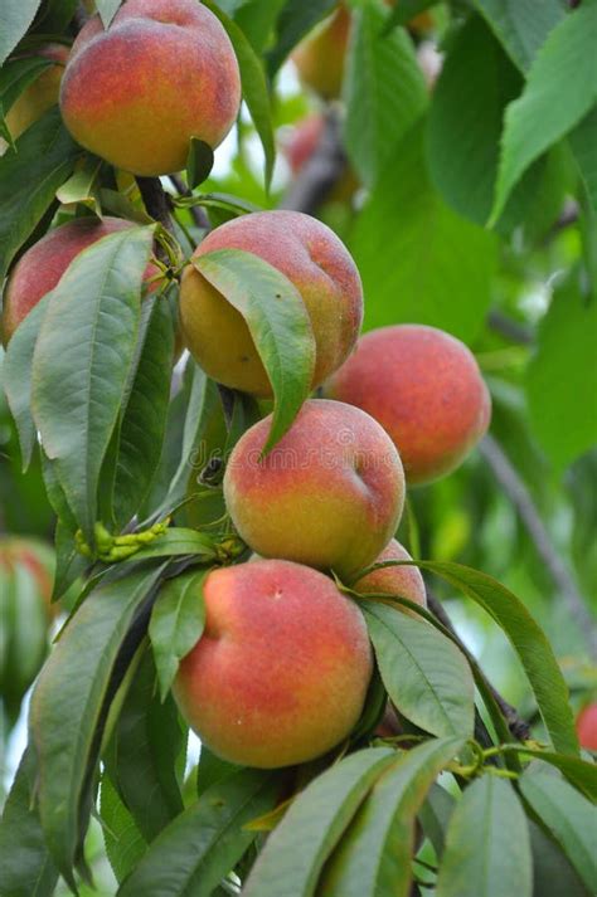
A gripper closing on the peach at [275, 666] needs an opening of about 7.1 centimeters.
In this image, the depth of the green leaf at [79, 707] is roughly 73.5 centimeters.
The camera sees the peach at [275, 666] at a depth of 75.8 centimeters.
